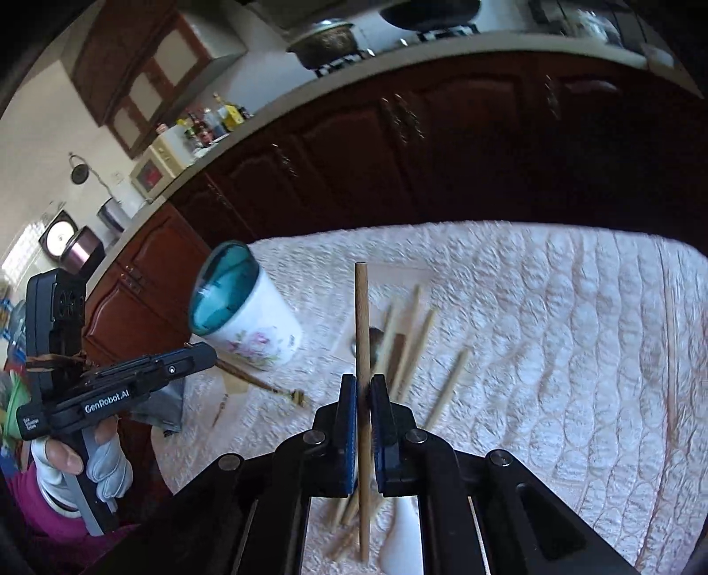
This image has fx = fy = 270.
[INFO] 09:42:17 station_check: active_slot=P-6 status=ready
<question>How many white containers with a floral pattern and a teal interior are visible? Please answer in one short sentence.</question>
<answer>There is one such container.</answer>
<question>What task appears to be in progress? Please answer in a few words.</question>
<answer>Picking up sticks and utensils</answer>
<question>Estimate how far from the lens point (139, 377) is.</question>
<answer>About 5.0 inches.</answer>
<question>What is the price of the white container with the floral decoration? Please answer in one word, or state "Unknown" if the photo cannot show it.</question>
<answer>Unknown</answer>
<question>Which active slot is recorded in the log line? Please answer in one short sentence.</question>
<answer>The active slot recorded is P-6.</answer>
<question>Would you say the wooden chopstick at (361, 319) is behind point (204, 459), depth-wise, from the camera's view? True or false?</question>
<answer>False.</answer>
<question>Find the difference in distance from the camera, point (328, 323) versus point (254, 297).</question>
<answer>About 3.0 inches.</answer>
